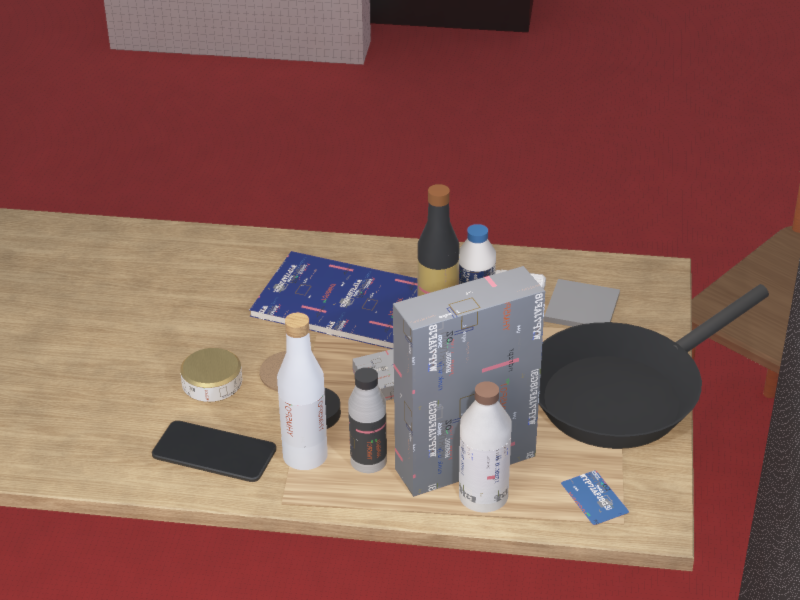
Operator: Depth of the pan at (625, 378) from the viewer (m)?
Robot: 2.3 m
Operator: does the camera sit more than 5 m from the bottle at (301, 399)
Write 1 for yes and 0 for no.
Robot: 0
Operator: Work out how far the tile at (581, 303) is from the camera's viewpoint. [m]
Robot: 2.4 m
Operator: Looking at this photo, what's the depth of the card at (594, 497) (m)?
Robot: 2.1 m
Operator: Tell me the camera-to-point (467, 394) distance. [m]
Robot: 2.0 m
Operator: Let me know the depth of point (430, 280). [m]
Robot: 2.3 m
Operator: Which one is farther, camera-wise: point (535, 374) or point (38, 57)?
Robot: point (38, 57)
